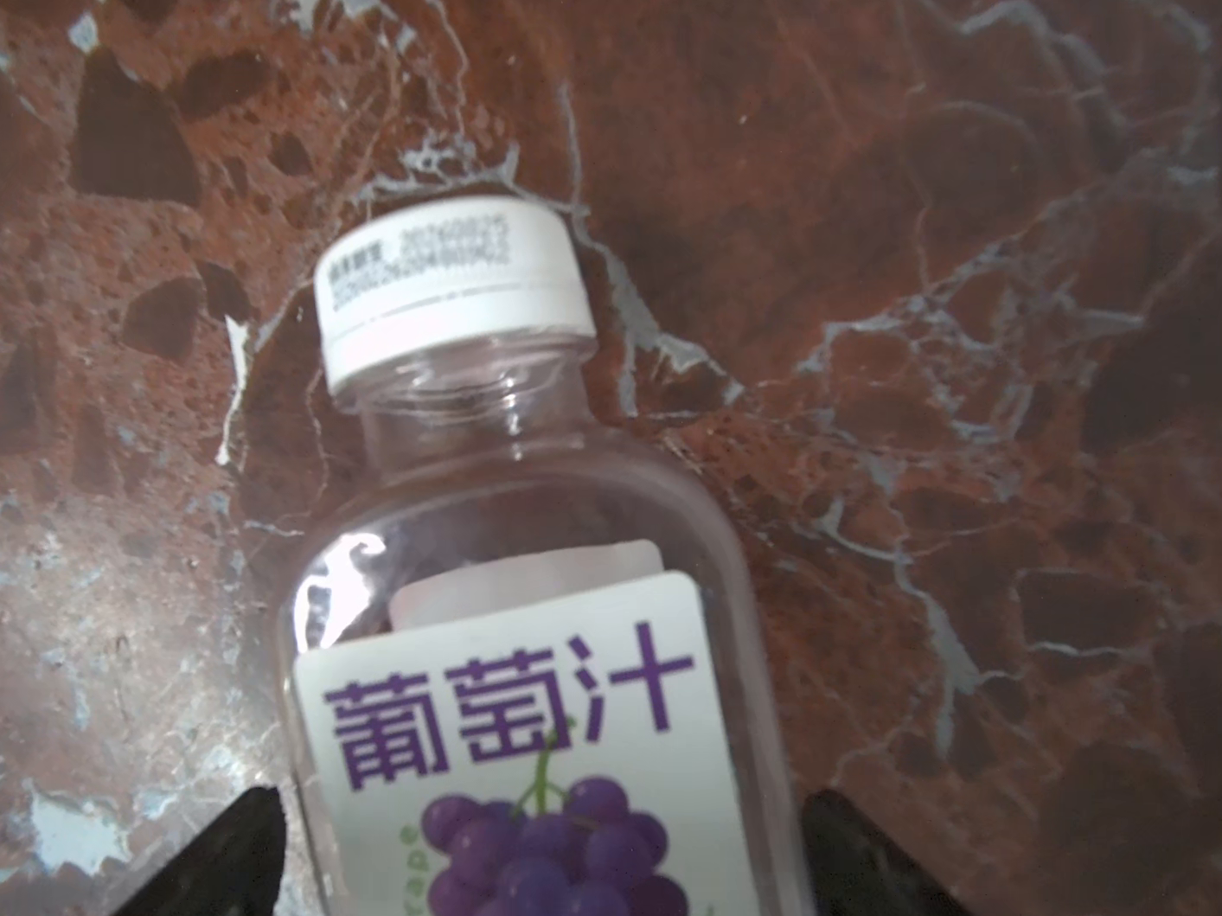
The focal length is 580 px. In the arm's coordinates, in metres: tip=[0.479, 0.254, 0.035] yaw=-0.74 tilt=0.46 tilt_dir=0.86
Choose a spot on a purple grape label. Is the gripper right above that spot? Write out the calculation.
Purple grape label: at (527, 785)
Spot straight below the gripper: (525, 815)
Offset right in the image ≈ 0.001 m
Offset up in the image ≈ 0.014 m
Image right, in the arm's axes = (cos(yaw), sin(yaw)) = (cos(-0.74), sin(-0.74)) = (0.738, -0.674)
Image up, in the arm's axes = (-sin(yaw), cos(yaw)) = (0.674, 0.738)
Move = offset right × image right + offset up × image up = 0.001 × (0.738, -0.674) + 0.014 × (0.674, 0.738) = (0.010, 0.010) m
Target = tip + move = (0.479, 0.254) + (0.010, 0.010) = (0.489, 0.264) m
Length of the move = √(0.010² + 0.010²) = 0.014 m
Lined up (within 0.02 m)? 0.014 < 0.02, so yes
